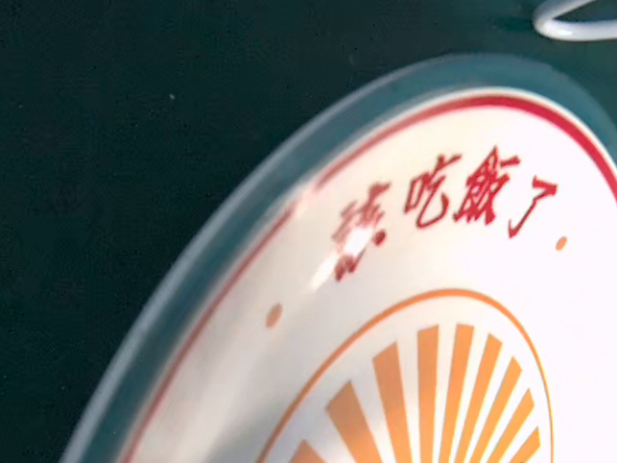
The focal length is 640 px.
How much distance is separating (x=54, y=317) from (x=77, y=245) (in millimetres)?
14

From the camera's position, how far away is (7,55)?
0.437ft

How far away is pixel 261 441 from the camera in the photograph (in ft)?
0.34

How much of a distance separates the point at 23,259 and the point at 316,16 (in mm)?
79

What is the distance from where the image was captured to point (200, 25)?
0.485ft

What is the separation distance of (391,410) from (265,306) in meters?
0.04

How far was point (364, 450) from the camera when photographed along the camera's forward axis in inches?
4.88

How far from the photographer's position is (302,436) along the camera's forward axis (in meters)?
0.11

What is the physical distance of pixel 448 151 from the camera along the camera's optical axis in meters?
0.12

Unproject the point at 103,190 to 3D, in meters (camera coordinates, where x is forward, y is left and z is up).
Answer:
(0.140, 0.039, 0.005)

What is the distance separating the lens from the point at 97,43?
0.14 m

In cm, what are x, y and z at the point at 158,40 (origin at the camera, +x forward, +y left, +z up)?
(14.4, 2.8, 3.2)

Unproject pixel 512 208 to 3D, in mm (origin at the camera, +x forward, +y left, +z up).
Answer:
(138, -44, 4)

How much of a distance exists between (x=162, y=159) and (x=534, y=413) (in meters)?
0.11

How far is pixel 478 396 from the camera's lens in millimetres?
145

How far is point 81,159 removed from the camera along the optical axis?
0.14 m
